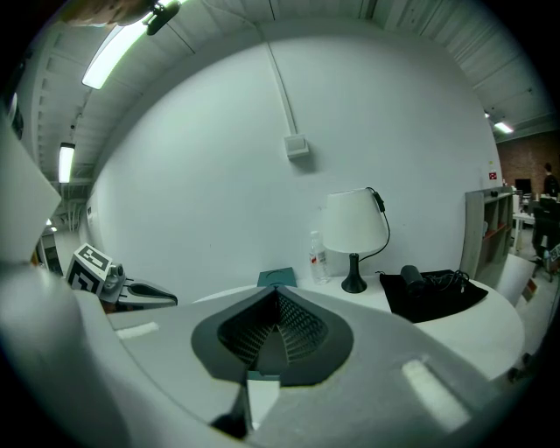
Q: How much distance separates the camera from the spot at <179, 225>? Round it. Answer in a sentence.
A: I'd estimate 66 cm.
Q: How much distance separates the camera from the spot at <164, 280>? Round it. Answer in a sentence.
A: I'd estimate 76 cm.
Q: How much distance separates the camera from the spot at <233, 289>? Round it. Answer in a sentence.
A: I'd estimate 60 cm.
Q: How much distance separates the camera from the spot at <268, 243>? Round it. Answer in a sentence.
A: I'd estimate 58 cm.
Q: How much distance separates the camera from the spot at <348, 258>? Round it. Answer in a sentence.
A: I'd estimate 53 cm.
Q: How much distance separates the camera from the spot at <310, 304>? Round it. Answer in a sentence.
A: I'd estimate 7 cm.
